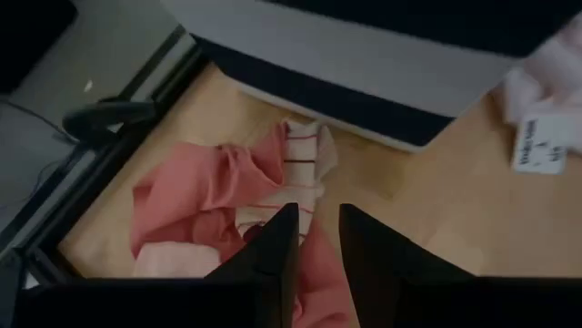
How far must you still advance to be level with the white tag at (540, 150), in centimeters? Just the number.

14.6

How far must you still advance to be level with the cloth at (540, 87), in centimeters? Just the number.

17.5

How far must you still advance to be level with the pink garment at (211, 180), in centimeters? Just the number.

13.8

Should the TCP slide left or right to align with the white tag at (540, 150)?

right

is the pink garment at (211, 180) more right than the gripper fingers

no

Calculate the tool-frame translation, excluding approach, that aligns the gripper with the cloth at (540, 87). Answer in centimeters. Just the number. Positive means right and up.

21.2, 3.4

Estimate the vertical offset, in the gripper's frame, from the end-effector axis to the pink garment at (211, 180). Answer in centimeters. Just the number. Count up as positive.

-4.2

